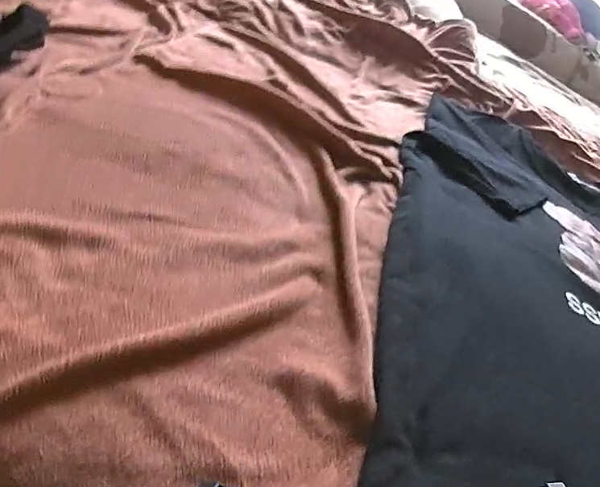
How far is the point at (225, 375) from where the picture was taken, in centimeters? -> 20.7cm
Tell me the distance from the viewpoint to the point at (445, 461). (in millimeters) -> 215mm
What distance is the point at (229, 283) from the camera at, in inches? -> 9.9in
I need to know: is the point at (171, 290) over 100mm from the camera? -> Yes
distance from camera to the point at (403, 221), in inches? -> 14.3in
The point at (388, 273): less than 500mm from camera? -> Yes
